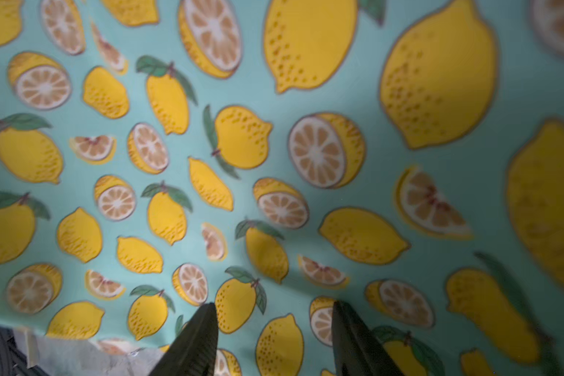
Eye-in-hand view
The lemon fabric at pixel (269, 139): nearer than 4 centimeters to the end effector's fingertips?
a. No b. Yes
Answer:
a
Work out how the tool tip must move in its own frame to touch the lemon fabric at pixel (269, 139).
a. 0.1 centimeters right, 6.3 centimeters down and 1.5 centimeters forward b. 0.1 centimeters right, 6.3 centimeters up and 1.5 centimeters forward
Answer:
b
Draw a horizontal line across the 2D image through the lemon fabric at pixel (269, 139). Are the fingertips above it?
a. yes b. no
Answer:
b
